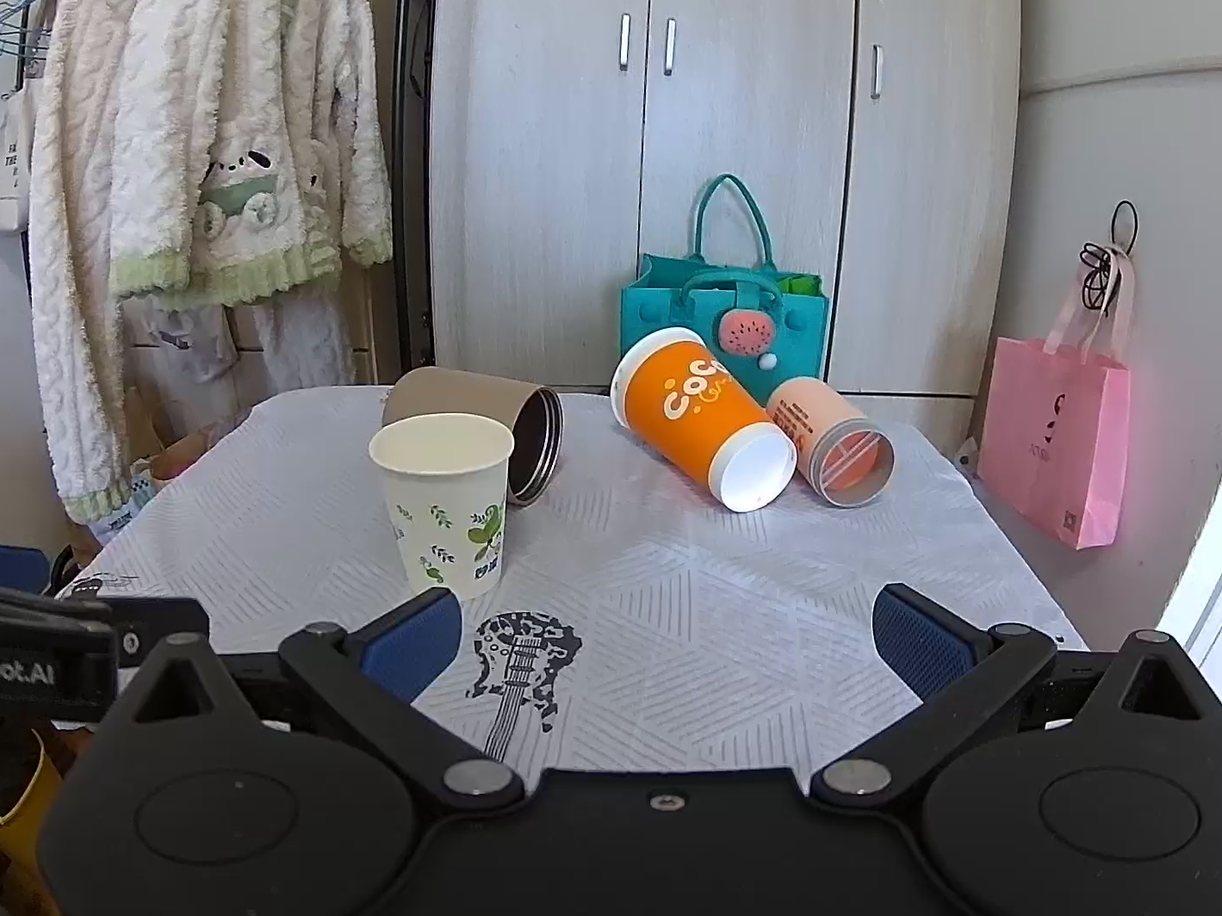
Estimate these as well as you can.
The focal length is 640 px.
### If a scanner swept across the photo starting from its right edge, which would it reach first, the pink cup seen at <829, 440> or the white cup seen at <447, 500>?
The pink cup.

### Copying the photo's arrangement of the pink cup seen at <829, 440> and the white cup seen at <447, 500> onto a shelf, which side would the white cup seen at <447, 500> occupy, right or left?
Left.

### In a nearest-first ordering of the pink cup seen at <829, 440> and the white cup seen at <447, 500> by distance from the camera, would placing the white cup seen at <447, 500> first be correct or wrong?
Correct.

